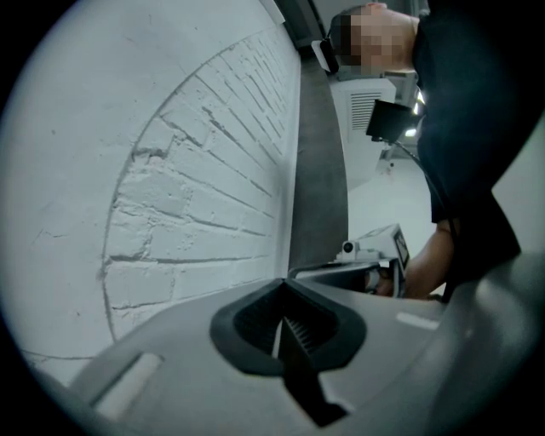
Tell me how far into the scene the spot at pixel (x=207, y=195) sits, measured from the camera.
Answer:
0.206m
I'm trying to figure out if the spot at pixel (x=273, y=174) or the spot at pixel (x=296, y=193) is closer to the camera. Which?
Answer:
the spot at pixel (x=273, y=174)
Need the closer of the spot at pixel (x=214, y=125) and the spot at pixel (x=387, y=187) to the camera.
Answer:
the spot at pixel (x=214, y=125)
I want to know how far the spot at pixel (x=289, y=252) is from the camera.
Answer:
0.444m
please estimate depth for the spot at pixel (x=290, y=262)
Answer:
0.432m
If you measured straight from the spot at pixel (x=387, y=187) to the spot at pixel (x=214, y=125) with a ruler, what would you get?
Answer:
4.077m
